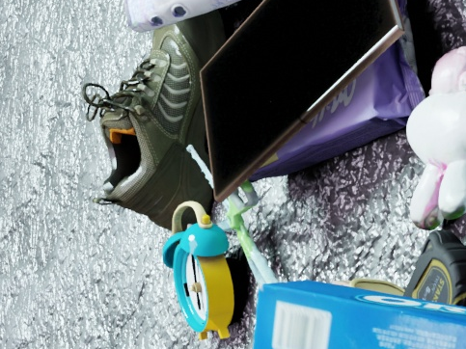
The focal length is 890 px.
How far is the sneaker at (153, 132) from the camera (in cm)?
85.1
